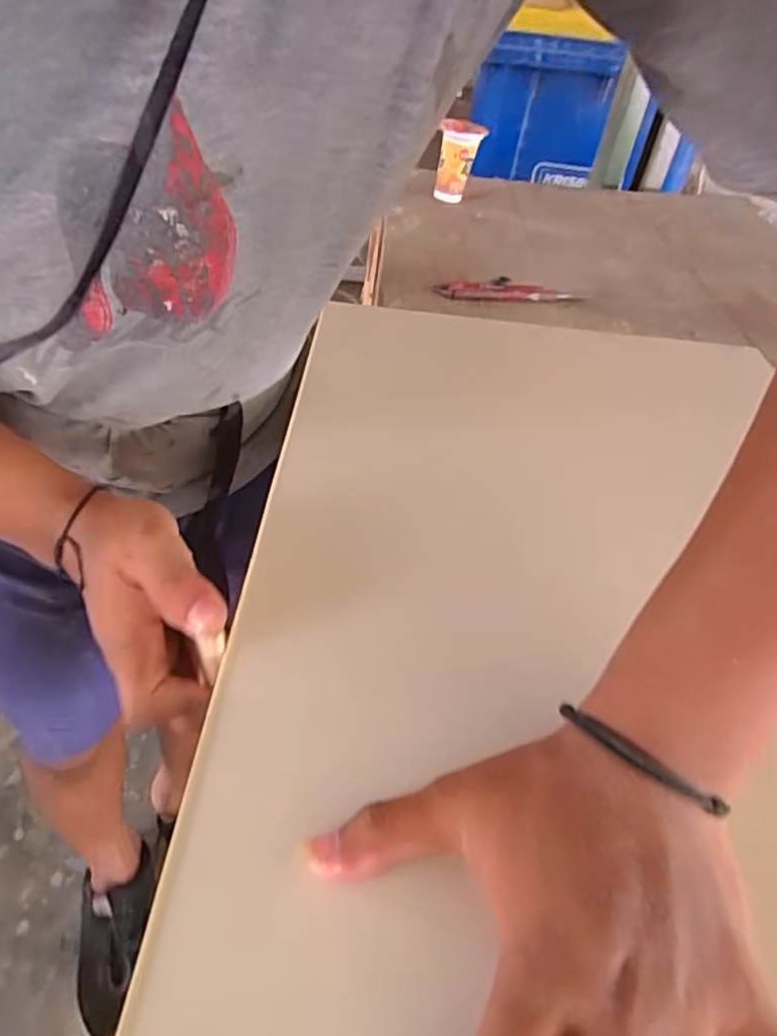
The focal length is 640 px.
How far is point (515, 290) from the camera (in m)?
0.692
